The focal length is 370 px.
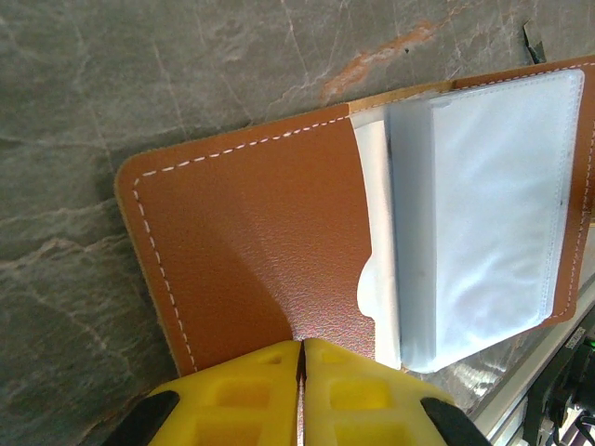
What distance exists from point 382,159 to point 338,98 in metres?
0.02

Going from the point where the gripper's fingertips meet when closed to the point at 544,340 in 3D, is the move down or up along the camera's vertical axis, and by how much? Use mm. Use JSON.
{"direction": "down", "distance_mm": 63}

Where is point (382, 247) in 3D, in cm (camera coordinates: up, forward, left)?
(-0.7, 11.1, -2.7)

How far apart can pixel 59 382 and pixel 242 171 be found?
0.05 meters

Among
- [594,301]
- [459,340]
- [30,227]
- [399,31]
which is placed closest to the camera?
[30,227]

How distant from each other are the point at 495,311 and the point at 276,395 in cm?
10.1

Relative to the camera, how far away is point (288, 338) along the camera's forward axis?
90 mm

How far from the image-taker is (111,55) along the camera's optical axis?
0.06 m

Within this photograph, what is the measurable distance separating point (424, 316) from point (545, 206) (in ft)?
0.19

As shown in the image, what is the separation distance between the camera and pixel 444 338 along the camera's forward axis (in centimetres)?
12.4

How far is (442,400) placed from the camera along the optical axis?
6.1 centimetres

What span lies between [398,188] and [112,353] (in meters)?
0.09

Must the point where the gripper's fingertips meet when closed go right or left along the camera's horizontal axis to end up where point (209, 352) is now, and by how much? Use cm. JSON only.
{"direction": "left", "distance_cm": 1.9}

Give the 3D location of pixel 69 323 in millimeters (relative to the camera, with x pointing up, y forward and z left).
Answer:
(-18, 64, 40)

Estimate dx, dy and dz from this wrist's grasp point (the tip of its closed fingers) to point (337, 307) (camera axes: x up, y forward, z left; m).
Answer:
(0.012, 0.006, -0.011)

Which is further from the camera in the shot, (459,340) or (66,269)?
(459,340)

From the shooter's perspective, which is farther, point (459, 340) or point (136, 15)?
point (459, 340)

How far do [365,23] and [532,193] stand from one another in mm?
78

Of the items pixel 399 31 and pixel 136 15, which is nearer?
pixel 136 15

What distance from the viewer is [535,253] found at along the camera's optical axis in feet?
0.43

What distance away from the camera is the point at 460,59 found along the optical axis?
0.13m

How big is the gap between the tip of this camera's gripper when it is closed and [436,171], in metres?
0.06

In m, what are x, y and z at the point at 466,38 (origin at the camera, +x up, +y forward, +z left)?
(0.065, 0.128, -0.061)

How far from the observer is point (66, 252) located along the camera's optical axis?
0.06m

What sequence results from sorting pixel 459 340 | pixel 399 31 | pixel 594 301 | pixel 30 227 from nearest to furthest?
pixel 30 227
pixel 399 31
pixel 459 340
pixel 594 301

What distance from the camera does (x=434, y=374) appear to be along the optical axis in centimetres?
16.7

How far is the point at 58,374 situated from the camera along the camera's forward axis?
0.07m
